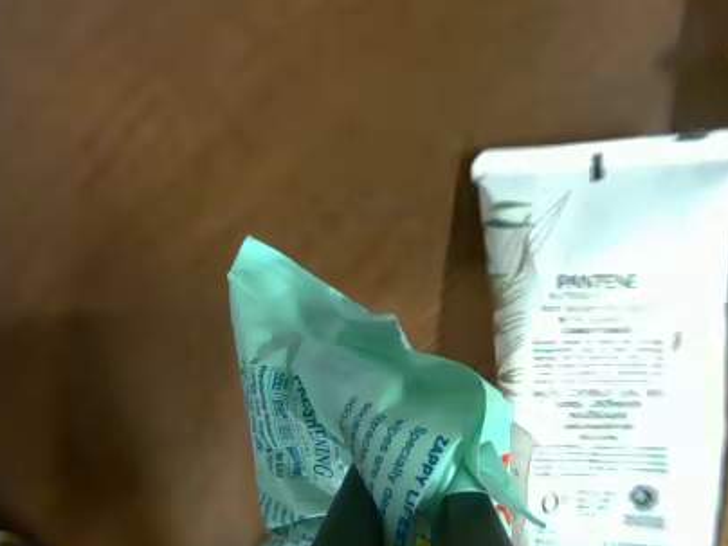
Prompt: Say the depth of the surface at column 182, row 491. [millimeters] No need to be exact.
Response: 222 mm

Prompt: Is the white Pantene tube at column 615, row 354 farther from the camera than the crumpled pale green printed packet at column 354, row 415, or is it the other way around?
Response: The white Pantene tube

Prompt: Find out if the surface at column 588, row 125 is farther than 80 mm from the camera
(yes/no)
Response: Yes

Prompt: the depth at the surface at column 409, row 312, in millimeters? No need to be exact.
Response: 199 mm

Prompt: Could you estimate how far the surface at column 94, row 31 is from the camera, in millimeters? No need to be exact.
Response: 207 mm

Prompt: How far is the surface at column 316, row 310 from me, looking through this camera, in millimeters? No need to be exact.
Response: 111 mm

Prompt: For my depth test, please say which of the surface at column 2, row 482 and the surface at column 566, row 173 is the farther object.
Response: The surface at column 2, row 482

